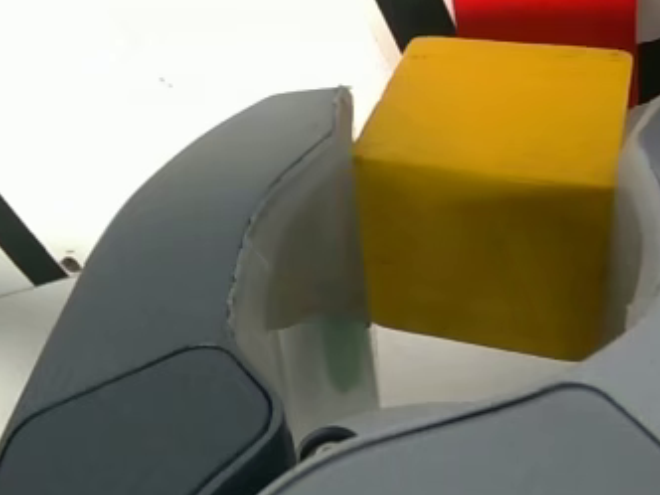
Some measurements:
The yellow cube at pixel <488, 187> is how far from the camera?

0.111 metres

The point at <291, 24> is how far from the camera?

0.226 metres

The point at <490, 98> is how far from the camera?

0.125 metres

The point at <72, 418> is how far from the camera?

0.074 metres

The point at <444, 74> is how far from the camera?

0.132 metres

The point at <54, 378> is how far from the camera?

0.078 metres

